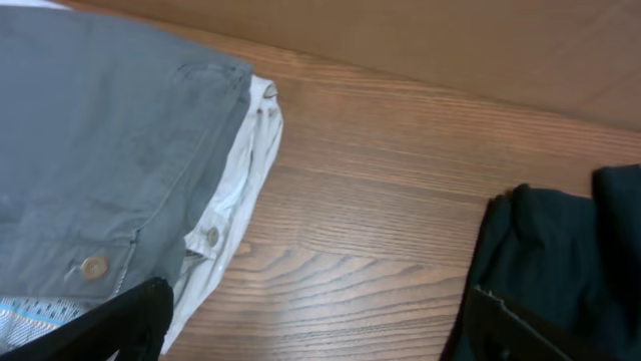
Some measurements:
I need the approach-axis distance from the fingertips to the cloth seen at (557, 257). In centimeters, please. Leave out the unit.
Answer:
24.3
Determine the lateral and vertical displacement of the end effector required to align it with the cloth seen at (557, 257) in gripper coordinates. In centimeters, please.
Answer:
right 28.8, down 18.4
